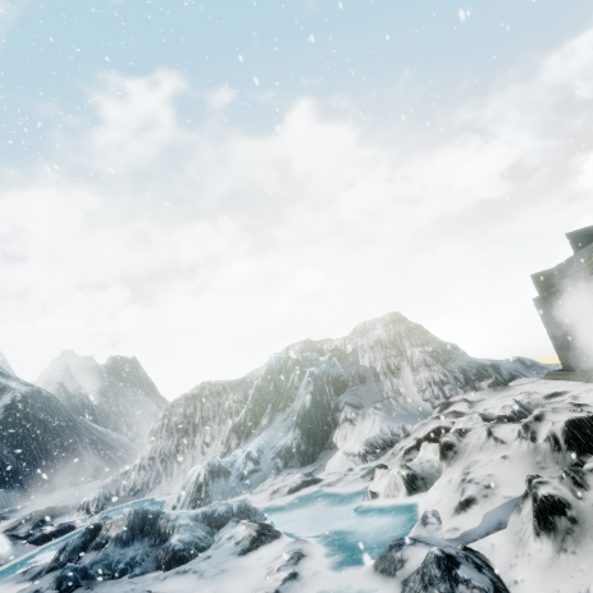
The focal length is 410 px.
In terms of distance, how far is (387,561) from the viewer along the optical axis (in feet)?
20.6

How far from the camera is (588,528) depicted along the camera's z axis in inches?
188

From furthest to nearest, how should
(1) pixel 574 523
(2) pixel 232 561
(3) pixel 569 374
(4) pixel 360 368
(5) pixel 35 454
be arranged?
(5) pixel 35 454 → (4) pixel 360 368 → (3) pixel 569 374 → (2) pixel 232 561 → (1) pixel 574 523

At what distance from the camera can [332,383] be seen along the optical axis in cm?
2053

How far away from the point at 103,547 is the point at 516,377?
55.6 feet

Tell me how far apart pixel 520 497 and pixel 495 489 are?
2.24ft

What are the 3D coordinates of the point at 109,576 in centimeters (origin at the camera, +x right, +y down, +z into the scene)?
(-403, 602, 902)

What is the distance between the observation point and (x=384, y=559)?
6.36 m

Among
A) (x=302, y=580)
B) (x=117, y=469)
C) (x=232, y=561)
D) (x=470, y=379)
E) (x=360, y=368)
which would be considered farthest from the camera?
(x=117, y=469)

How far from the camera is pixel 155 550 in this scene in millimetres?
9674

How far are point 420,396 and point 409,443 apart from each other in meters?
6.05

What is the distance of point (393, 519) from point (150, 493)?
1599 cm

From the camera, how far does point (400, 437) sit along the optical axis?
49.3 feet

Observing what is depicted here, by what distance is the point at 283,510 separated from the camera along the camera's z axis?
11883 millimetres

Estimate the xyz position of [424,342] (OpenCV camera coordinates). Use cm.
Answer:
(628, 225, 2050)

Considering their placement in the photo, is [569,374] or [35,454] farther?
[35,454]

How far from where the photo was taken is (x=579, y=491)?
5140mm

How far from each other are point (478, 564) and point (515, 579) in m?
0.44

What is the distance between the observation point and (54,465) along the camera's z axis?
37.9 meters

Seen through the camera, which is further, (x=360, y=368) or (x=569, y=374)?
(x=360, y=368)

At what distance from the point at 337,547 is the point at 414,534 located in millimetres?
1639

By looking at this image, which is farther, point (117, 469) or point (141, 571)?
point (117, 469)

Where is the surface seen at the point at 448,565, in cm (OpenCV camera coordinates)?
(177, 312, 497)
